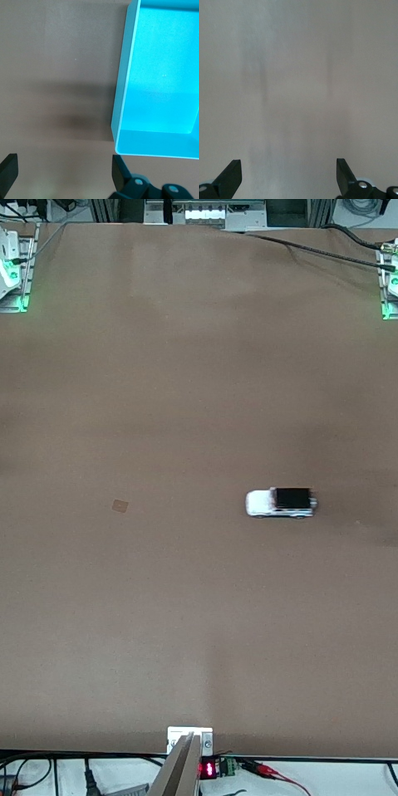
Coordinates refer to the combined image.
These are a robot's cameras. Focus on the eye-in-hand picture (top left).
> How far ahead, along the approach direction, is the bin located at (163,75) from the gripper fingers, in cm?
About 23.4 cm along the axis.
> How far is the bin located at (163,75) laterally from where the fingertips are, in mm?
Estimate: 222 mm to the right.
